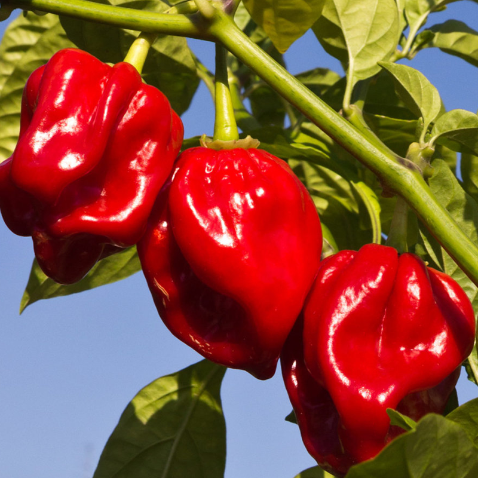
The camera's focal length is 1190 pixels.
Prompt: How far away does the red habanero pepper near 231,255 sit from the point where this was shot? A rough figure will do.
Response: ~22 cm

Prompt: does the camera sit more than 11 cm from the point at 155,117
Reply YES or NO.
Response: YES

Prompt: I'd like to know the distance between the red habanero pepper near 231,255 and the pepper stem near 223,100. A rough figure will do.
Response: ~4 cm

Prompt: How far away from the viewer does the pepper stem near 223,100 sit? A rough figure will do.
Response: ~24 cm

